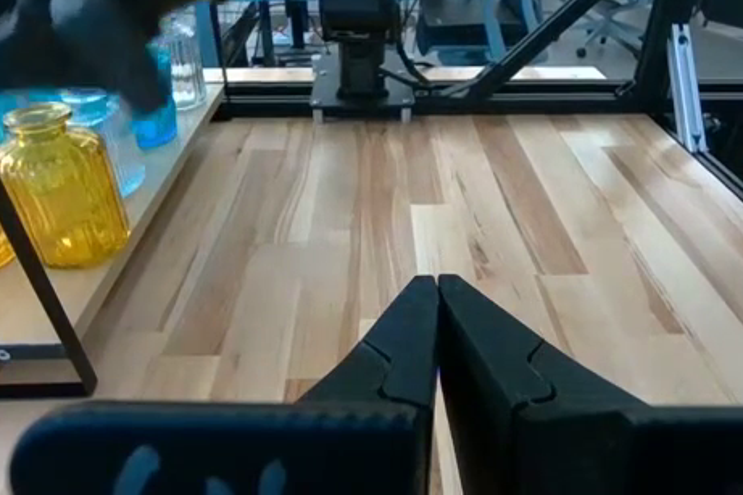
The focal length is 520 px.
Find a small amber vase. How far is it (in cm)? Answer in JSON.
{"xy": [52, 162], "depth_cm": 31.5}
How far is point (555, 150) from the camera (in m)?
0.58
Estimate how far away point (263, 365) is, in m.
0.33
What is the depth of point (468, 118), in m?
0.65
